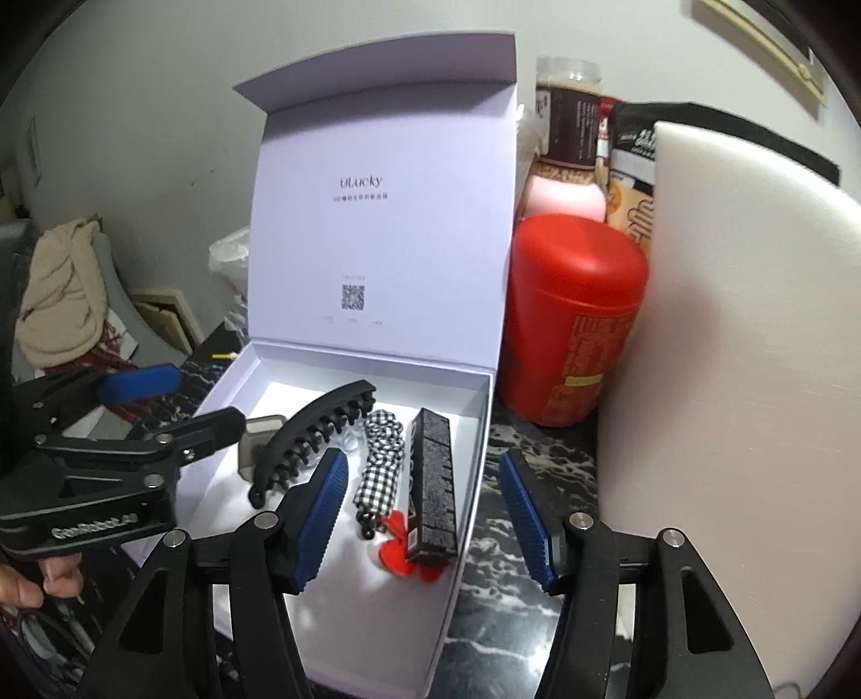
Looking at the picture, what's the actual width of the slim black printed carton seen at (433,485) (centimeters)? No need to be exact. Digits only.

3

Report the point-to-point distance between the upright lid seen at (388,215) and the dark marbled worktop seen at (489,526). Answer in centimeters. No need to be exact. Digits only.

23

